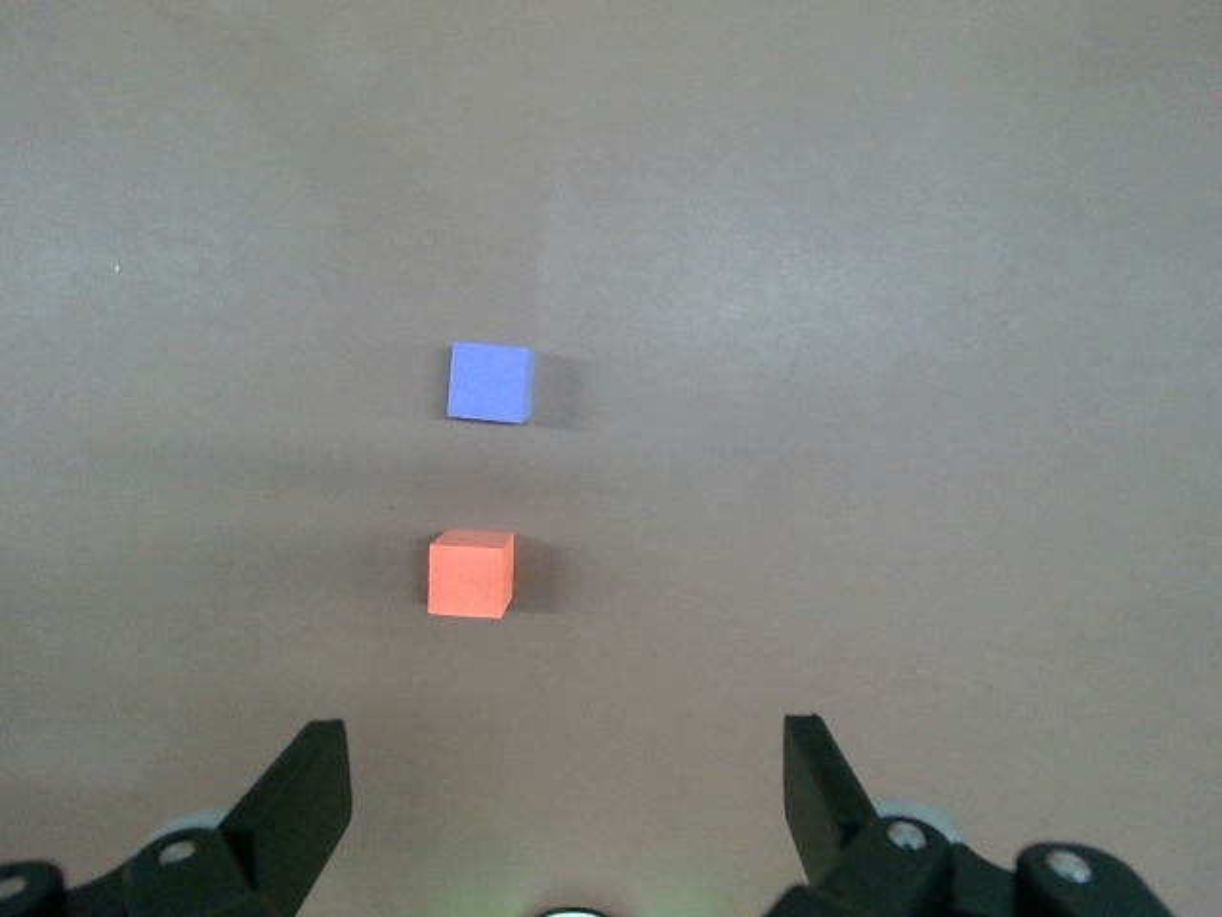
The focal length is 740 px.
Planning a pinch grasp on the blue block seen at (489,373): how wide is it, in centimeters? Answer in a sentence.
Side to side, the width of the blue block seen at (489,373) is about 6.5 cm.
